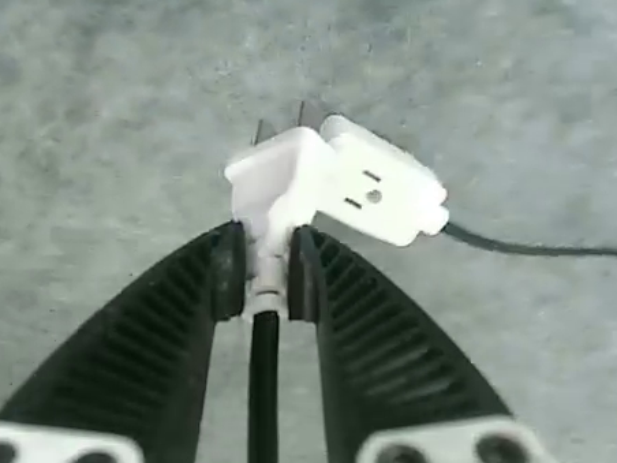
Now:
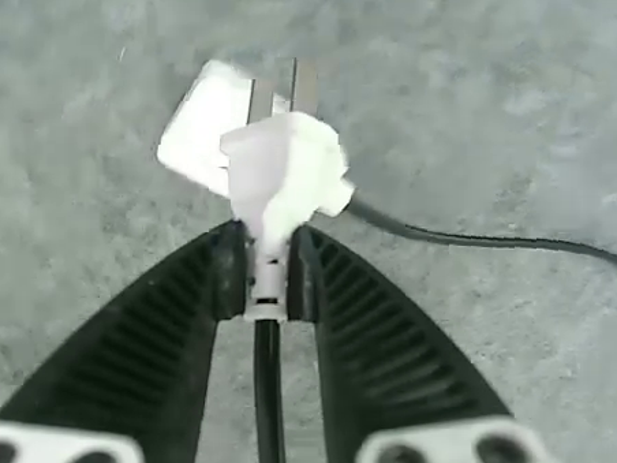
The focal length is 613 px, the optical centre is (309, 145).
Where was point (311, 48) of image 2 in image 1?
[405, 100]
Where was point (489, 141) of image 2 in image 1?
[552, 169]
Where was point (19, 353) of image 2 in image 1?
hidden
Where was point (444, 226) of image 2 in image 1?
[513, 241]
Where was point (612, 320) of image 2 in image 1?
out of view
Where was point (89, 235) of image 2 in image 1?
hidden
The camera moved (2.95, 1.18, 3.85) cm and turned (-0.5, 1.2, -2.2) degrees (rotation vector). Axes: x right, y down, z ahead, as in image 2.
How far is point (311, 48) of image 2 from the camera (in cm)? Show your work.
Match in image 1: (405, 100)
Lens distortion: small
Corrected for the turn = (405, 100) rotated by (0.5, -1.2, 2.2) degrees = (394, 98)
Shift in x = 394 - 311 = 83 px
Pixels from centre = 394 - 309 = 85 px
Depth = (focal length * move right - pixels from centre * move ahead) / shift = (613 * 2.95 - 85 * 3.85) / 83 = (1808.35 - 327.25) / 83 = 1481.1 / 83 = 17.8 cm
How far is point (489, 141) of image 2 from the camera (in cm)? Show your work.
Match in image 1: (552, 169)
Lens distortion: small
Corrected for the turn = (552, 169) rotated by (0.5, -1.2, 2.2) degrees = (536, 172)
Shift in x = 536 - 489 = 47 px
Pixels from centre = 536 - 309 = 227 px
Depth = (focal length * move right - pixels from centre * move ahead) / shift = (613 * 2.95 - 227 * 3.85) / 47 = (1808.35 - 873.95) / 47 = 934.4 / 47 = 19.9 cm
